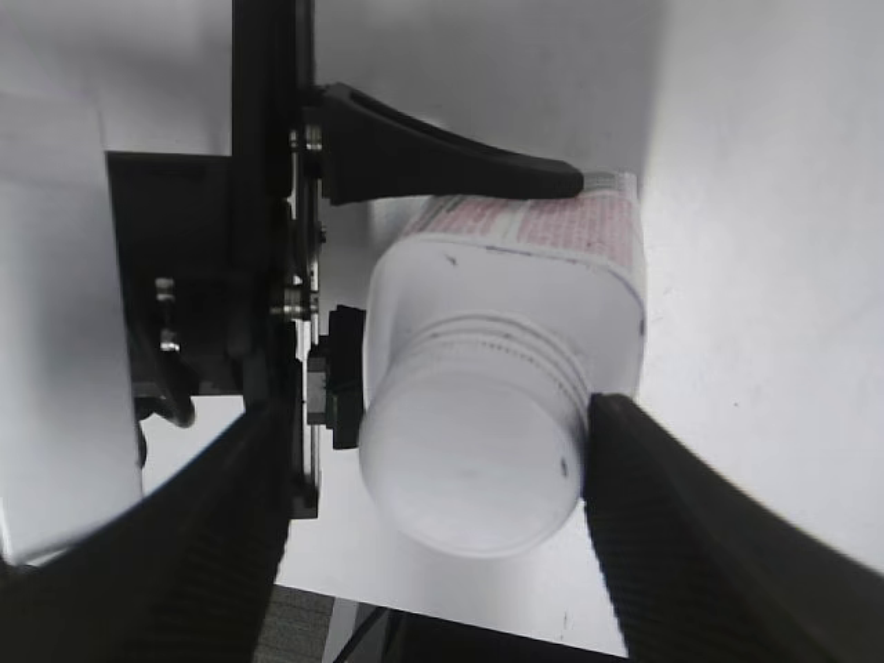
| gripper-frame offset to the cap at (442,484) (m; count left and down and forward as positive) | -0.001, 0.003, -0.006 |
